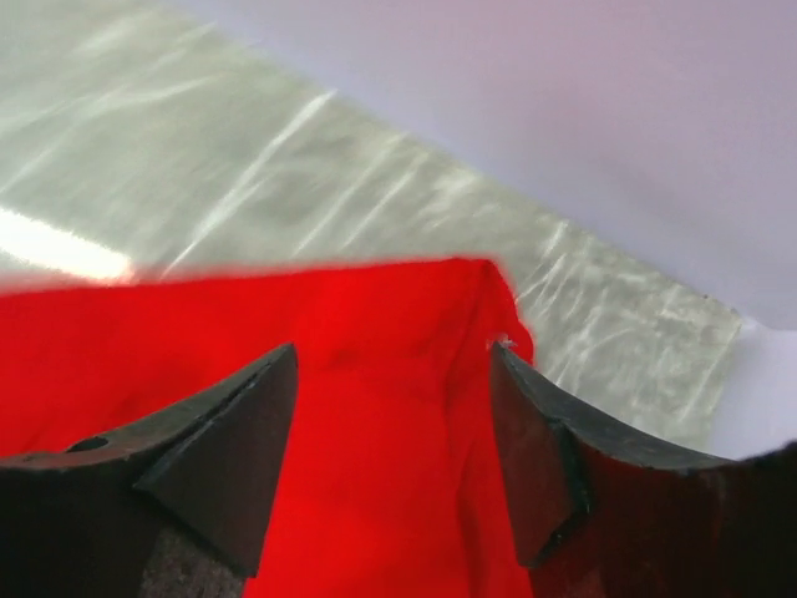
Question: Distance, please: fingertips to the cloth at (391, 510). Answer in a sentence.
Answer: From the fingertips, the distance to the cloth at (391, 510) comes to 14.8 cm.

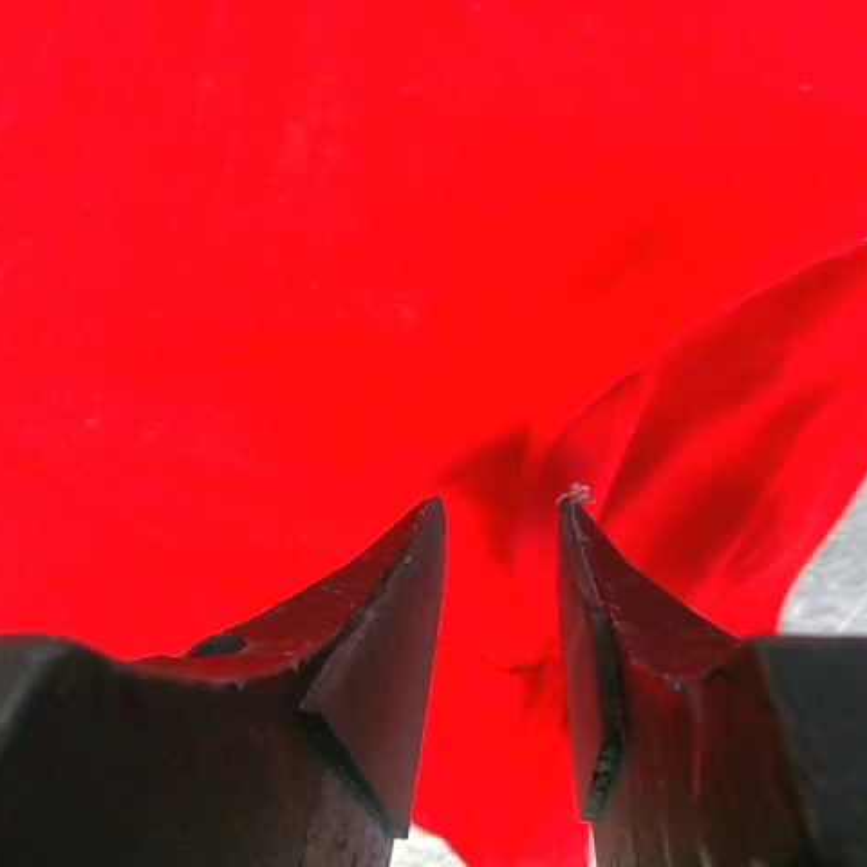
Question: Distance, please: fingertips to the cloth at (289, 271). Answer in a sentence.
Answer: From the fingertips, the distance to the cloth at (289, 271) comes to 6.7 cm.

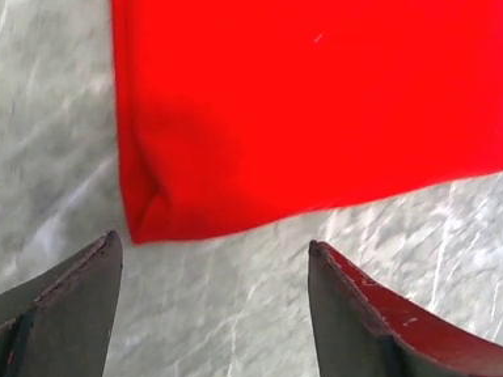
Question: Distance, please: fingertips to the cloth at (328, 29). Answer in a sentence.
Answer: From the fingertips, the distance to the cloth at (328, 29) comes to 15.8 cm.

